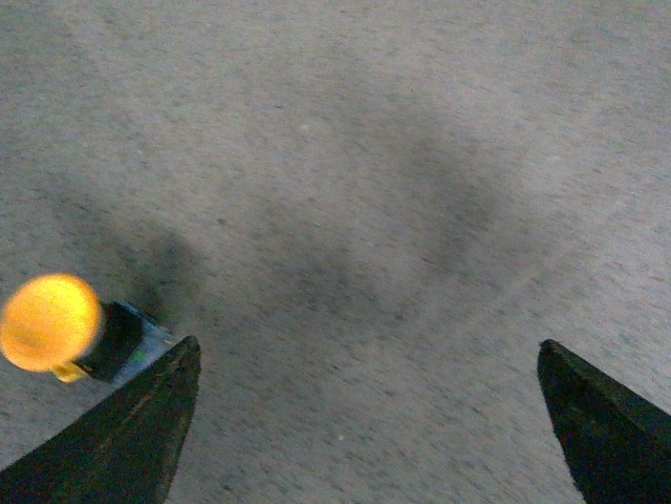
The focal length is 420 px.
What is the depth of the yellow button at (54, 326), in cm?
17.3
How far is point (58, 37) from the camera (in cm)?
29.9
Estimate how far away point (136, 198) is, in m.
0.25
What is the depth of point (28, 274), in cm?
23.0
